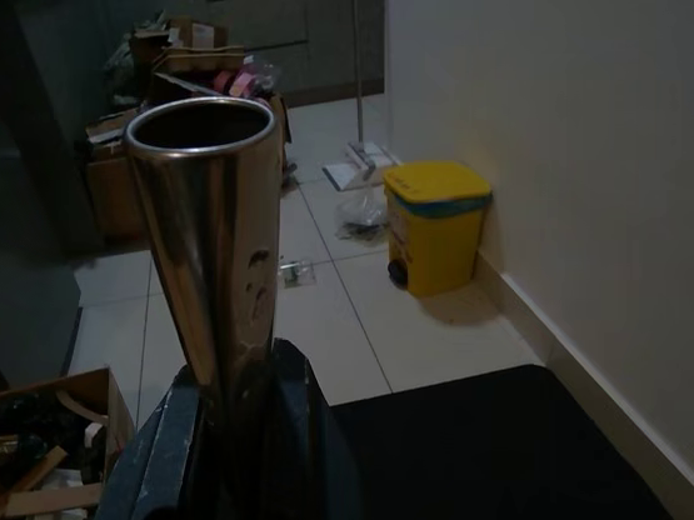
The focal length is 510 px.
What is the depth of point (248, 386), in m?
0.07
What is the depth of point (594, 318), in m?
0.91
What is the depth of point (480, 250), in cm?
125.6
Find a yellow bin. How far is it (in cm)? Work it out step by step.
Location: (437, 199)
Edges: (389, 230), (480, 225)
Size in pixels = sqrt((480 - 389)^2 + (230 - 225)^2) = 91 px
Physical size: about 22.0 cm
Depth = focal length * physical size / size in pixels = 510 * 22.0 / 91 = 123.3 cm
